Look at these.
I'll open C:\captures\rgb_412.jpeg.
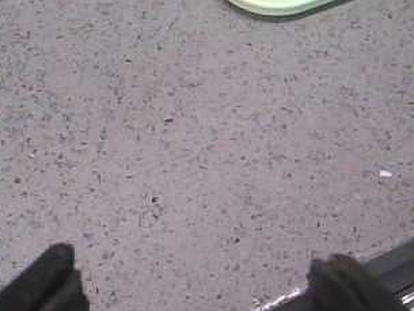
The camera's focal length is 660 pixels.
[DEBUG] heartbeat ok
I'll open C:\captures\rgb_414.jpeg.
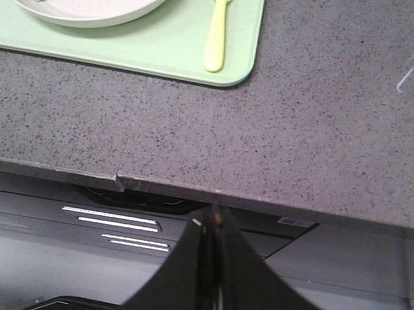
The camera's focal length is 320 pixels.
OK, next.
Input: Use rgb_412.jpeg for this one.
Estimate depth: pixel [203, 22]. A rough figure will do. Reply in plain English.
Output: 341 millimetres, roughly.
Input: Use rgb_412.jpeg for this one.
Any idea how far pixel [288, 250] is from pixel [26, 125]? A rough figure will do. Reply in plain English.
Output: Close to 131 millimetres.
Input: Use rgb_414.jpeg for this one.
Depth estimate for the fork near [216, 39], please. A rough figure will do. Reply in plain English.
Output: About 370 millimetres.
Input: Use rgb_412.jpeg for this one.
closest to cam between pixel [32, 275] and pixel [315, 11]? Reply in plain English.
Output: Pixel [32, 275], it seems.
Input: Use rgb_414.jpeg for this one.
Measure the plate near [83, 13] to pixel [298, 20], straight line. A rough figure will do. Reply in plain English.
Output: Straight line: 259 millimetres.
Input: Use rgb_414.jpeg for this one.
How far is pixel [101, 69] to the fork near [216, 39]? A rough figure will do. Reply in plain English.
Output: Estimated: 135 millimetres.
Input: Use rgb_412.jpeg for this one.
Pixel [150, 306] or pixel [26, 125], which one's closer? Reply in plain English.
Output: Pixel [150, 306] is the nearer one.
